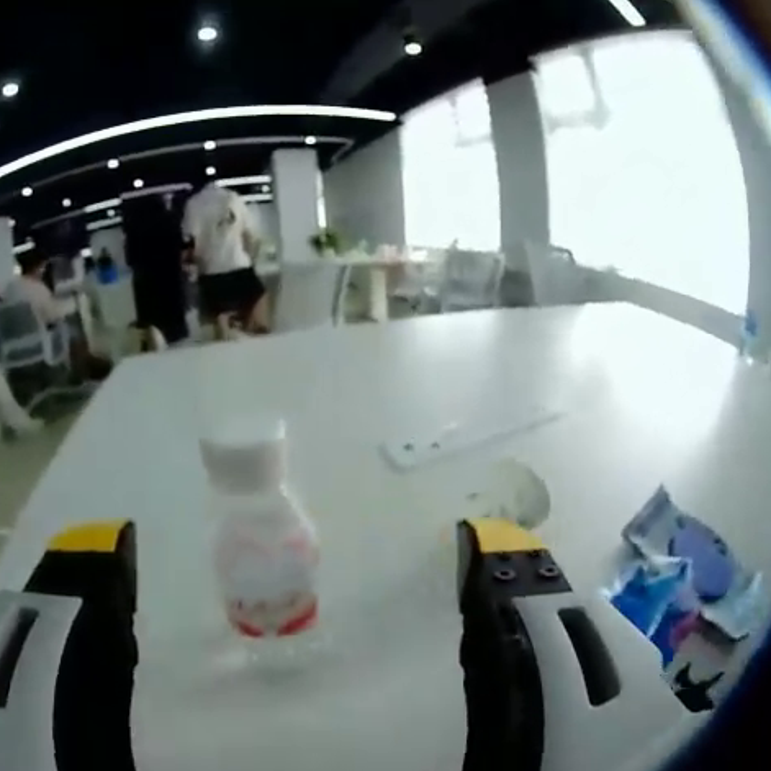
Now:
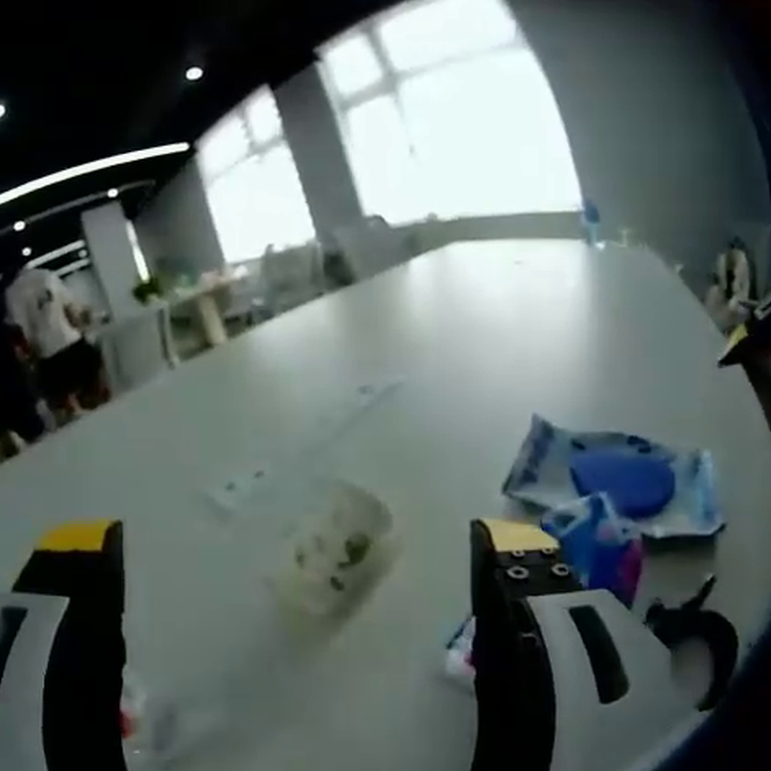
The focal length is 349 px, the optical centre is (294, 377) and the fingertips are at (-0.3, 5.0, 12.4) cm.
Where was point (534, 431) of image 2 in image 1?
[657, 496]
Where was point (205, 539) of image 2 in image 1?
[375, 483]
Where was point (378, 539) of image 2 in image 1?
[536, 526]
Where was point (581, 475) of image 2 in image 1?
[676, 547]
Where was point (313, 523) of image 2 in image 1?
[503, 493]
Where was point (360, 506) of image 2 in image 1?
[537, 493]
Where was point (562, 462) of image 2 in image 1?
[667, 530]
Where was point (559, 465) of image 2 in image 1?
[664, 531]
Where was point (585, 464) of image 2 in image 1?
[681, 539]
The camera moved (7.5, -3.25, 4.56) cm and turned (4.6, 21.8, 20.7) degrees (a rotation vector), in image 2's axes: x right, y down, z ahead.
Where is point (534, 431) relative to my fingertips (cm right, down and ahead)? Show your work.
Same point in image 1: (657, 496)
Lens distortion: too large to triangulate
Depth ≈ 25.4 cm
Right of the camera ≈ 21.4 cm
Down from the camera ≈ 4.8 cm
Offset = (right, down, depth) − fingertips = (21.4, 4.8, 25.4) − (-0.3, 5.0, 12.4) = (21.7, -0.2, 13.0) cm
Would closing now pinch that exact spot? no
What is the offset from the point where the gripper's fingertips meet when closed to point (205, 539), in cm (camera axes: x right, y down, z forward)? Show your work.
Same point in image 1: (375, 483)
Lens distortion: too large to triangulate
Depth ≈ 29.4 cm
Right of the camera ≈ -8.3 cm
Down from the camera ≈ 15.2 cm
Offset = (right, down, depth) − fingertips = (-8.3, 15.2, 29.4) − (-0.3, 5.0, 12.4) = (-8.0, 10.2, 17.0) cm
Would closing now pinch that exact spot? no
